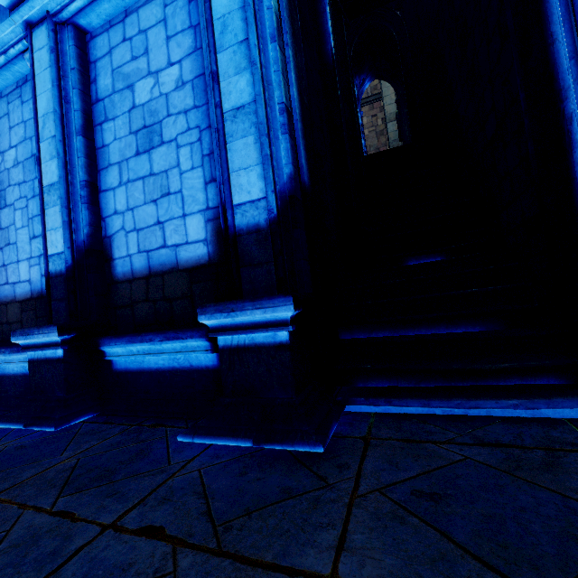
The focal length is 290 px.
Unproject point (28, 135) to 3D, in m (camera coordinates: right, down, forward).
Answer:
(-4.43, -2.60, 4.92)

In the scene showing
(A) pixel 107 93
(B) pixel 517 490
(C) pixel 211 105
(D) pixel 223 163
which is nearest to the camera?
(B) pixel 517 490

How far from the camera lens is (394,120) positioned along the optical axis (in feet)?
56.3

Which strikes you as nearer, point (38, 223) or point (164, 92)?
point (164, 92)

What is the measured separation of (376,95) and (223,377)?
20770mm

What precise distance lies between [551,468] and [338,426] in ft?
4.60

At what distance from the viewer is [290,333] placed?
2.57 metres

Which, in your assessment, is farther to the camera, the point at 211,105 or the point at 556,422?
the point at 211,105

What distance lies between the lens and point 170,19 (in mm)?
3807

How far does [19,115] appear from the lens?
502 cm

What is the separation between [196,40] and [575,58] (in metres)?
3.93

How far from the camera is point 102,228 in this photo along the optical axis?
167 inches

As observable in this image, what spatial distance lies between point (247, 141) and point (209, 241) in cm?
123

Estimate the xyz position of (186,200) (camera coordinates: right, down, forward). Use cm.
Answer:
(-131, -113, 368)

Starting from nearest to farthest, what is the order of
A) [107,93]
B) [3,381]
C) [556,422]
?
1. [556,422]
2. [107,93]
3. [3,381]

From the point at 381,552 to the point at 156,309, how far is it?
3.48 m

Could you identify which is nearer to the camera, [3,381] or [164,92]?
[164,92]

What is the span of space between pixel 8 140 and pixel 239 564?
23.7 feet

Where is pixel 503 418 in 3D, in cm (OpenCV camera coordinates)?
(173, 105, 234)

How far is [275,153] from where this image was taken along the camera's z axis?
294cm

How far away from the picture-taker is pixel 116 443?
8.95 feet

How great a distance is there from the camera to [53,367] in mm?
3691

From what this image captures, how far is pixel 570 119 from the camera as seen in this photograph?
2320 mm
